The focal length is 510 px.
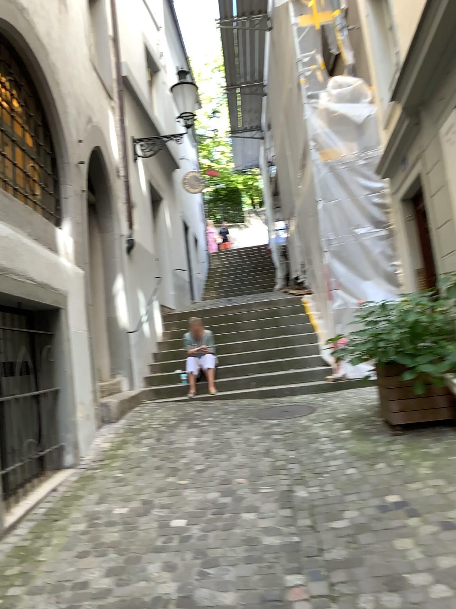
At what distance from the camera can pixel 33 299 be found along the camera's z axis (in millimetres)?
4078

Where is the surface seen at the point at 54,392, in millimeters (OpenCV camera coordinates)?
(-1555, 800, 4523)

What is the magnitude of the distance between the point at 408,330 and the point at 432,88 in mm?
2008

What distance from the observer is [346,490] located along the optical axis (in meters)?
3.16

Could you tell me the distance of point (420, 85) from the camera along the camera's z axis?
4188 mm

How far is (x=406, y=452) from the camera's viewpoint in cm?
360

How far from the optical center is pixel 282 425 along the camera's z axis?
4.90 meters

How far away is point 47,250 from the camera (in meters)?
4.56

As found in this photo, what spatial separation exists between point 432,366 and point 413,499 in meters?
1.38

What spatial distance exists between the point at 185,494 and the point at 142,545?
2.26 ft

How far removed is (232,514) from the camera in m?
3.06

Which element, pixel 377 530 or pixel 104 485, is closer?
pixel 377 530

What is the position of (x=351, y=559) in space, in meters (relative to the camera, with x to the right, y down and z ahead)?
(0.58, 1.20, 2.38)

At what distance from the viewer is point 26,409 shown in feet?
13.5

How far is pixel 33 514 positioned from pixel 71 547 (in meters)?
0.72

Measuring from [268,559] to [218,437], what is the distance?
232cm

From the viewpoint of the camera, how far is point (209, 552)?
262cm

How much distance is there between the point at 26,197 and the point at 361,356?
3.09 m

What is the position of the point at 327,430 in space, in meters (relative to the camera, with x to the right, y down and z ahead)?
(0.87, 1.13, 4.49)
